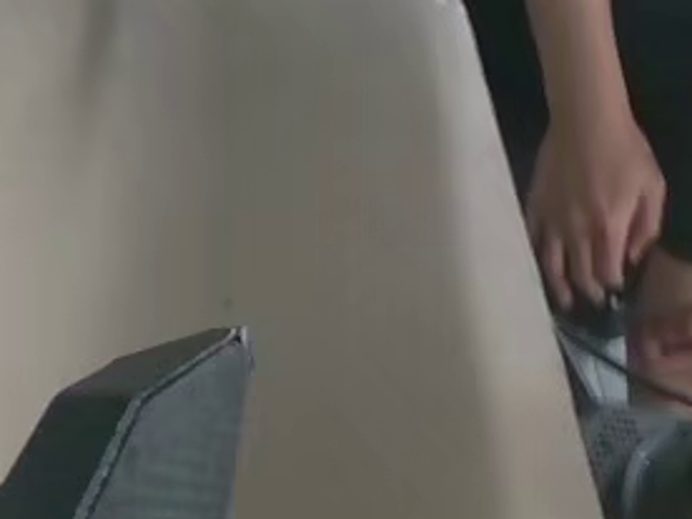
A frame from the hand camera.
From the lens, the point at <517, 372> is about 8.7 inches away.
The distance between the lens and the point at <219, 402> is 3.6 inches.
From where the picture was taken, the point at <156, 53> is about 8.9 inches away.
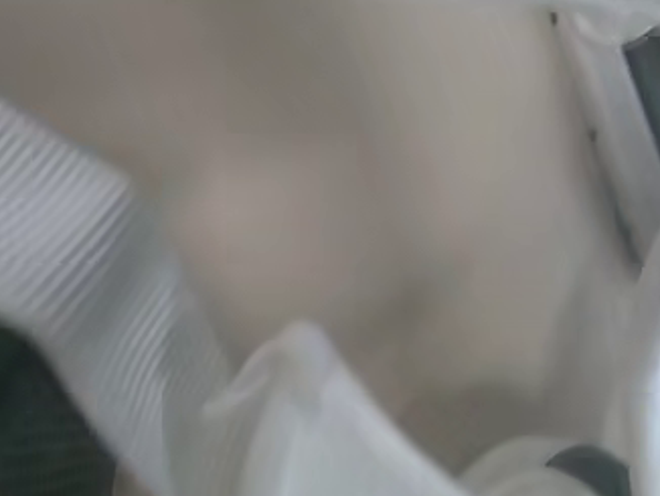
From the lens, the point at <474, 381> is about 7.0 inches away.
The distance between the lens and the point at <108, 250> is 3.0 inches.
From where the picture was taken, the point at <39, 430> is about 2.7 inches away.
